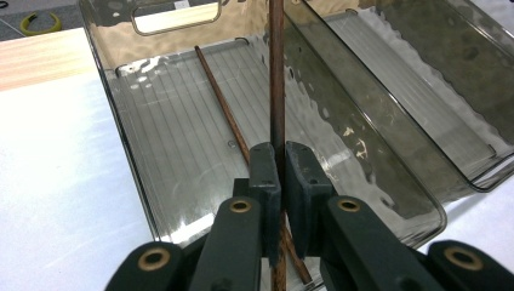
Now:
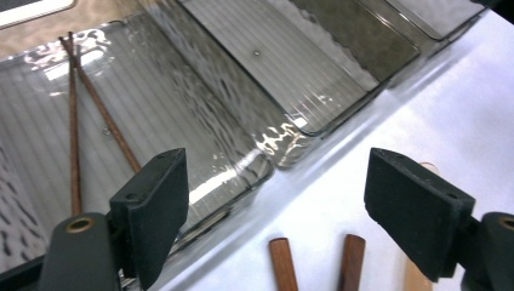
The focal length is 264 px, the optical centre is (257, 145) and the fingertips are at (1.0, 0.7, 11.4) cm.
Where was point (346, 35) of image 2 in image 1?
[466, 84]
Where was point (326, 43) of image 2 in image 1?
[443, 88]
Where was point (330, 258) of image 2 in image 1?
out of view
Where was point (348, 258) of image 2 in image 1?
out of view
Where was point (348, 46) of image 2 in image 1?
[465, 95]
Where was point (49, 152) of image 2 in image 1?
[178, 155]
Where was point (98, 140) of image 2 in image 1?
[223, 151]
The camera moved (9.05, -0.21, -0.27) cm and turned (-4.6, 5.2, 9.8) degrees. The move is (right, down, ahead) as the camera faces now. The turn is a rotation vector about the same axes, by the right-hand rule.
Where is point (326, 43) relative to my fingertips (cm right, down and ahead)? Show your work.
Match in image 1: (443, 88)
Lens distortion: small
Corrected for the turn = (443, 88) rotated by (4.6, -5.2, -9.8) degrees = (400, 41)
Shift in x = 400 − 326 = 74 px
Pixels from centre = 400 − 257 = 143 px
Depth = (focal length × move right − pixels from centre × move ahead) / shift = (264 × 9.05 − 143 × (-0.27)) / 74 = (2389.2 − (-38.61)) / 74 = 2427.81 / 74 = 32.8 cm
Right of the camera ≈ 8.7 cm
Down from the camera ≈ -12.9 cm
From the fingertips = (right, down, depth) − fingertips = (8.7, -12.9, 32.8) − (1.0, 0.7, 11.4) = (7.7, -13.6, 21.4) cm
Would the fingertips close on that exact spot? no
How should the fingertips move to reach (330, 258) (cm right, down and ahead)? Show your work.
Match in image 1: out of view, so can't triangulate
Estimated depth ≈ 22.1 cm
Right of the camera = (x − centre x) × depth / focal length = (330 − 257) × 22.1 / 264 = 6.1 cm
Down from the camera = (y − centre y) × depth / focal length = (258 − 145) × 22.1 / 264 = 9.5 cm
From the fingertips = (right, down, depth) − fingertips = (6.1, 9.5, 22.1) − (1.0, 0.7, 11.4) = (5.1, 8.8, 10.7) cm
Would the fingertips close on that exact spot? no
